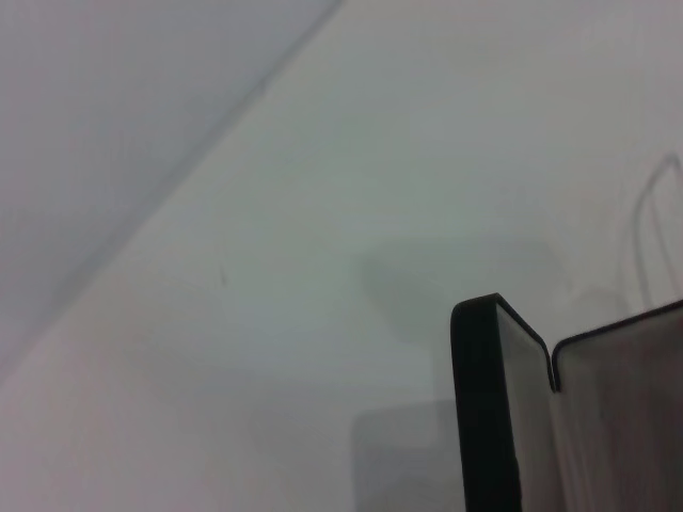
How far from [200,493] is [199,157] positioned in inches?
7.99

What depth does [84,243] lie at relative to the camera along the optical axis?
0.358m

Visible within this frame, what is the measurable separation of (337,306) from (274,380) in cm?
5.0

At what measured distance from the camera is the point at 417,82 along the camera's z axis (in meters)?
0.423

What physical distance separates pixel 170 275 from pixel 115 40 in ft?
0.415

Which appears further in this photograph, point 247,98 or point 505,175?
point 247,98

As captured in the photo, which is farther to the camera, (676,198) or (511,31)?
(511,31)

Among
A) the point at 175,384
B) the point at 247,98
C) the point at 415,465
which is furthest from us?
the point at 247,98

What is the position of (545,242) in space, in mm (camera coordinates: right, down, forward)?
(112, -9, 345)

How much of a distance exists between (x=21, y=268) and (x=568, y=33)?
360 mm

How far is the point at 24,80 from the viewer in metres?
0.286

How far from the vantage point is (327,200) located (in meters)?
0.381

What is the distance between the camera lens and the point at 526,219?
0.355 meters

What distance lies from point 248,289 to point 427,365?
0.106 m

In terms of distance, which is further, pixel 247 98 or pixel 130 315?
pixel 247 98

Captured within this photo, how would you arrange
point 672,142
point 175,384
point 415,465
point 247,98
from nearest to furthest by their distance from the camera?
point 415,465
point 175,384
point 672,142
point 247,98

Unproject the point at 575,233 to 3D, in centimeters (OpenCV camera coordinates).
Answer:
(12.7, -1.4, 34.5)

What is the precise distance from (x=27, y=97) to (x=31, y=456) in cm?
17.1

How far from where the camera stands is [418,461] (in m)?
0.292

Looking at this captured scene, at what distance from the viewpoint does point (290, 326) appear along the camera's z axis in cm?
33.8

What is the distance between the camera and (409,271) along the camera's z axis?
13.63 inches

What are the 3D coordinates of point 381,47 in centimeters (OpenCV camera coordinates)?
(3.2, -14.5, 44.6)

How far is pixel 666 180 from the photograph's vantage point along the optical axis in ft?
1.170
